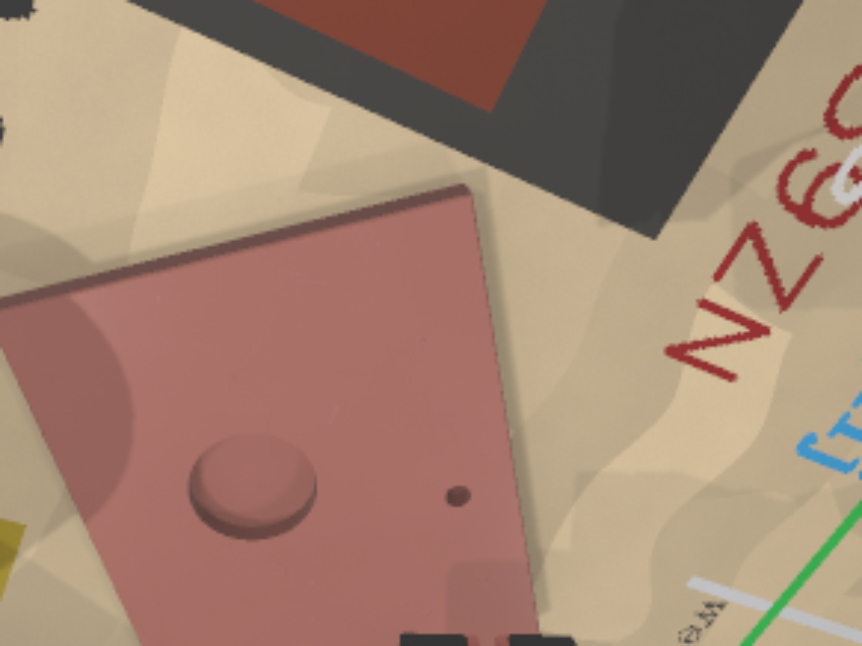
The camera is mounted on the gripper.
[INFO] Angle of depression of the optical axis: 64°
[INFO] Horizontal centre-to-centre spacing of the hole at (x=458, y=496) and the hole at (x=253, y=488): 49 millimeters
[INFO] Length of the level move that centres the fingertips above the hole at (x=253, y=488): 41 millimeters
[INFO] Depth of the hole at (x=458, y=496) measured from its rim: 5 millimeters
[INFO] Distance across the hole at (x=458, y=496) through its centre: 6 millimeters
